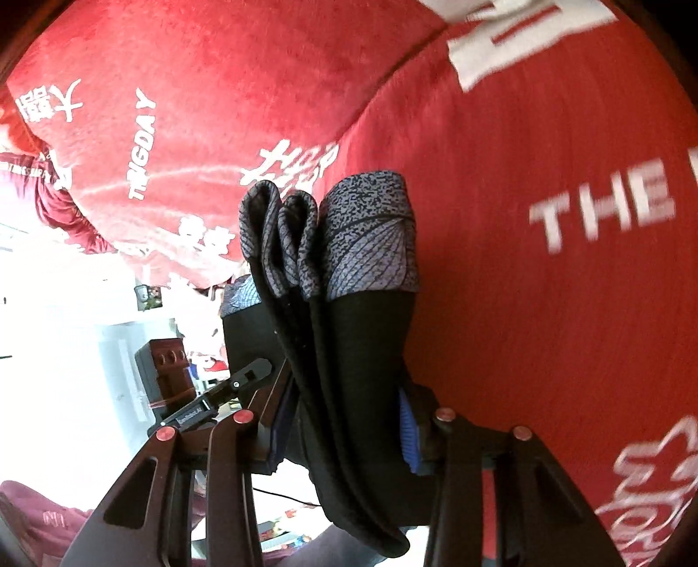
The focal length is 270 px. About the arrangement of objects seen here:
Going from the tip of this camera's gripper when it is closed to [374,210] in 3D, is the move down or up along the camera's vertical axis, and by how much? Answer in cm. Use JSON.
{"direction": "up", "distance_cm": 7.1}

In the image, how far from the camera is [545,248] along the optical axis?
0.116m

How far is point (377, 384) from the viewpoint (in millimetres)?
96

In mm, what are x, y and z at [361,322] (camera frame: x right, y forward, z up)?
(7, 94, -9)

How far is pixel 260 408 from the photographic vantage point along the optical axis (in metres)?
0.086

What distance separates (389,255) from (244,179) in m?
0.354

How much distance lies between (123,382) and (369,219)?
511.6 centimetres

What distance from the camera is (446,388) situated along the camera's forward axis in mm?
185

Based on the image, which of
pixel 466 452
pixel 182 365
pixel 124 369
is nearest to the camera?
pixel 466 452

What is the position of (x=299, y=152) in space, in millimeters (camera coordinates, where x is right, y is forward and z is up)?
(-55, 297, 180)

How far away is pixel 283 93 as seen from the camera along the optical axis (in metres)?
0.187

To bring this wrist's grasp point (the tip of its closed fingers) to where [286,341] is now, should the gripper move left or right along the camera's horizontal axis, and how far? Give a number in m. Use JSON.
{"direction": "left", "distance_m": 0.023}

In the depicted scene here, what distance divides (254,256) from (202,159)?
308mm

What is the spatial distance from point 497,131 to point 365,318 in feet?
0.497

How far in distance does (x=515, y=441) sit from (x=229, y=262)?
0.681 metres

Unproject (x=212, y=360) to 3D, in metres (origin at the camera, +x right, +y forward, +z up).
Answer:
(-0.899, 1.652, -0.438)

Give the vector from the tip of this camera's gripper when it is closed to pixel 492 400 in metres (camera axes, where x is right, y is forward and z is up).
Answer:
(0.098, 0.020, -0.032)

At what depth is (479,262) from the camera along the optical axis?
158 mm

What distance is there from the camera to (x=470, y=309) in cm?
16.8

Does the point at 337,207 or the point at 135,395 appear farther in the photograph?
the point at 135,395

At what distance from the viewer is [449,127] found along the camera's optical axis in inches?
6.30

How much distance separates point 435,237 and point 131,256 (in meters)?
1.145

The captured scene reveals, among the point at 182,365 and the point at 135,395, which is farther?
the point at 135,395

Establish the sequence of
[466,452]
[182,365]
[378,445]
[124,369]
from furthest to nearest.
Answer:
[124,369], [182,365], [378,445], [466,452]

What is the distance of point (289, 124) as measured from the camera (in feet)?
0.772

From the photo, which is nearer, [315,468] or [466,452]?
[466,452]

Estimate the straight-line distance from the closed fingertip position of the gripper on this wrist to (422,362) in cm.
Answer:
10.3
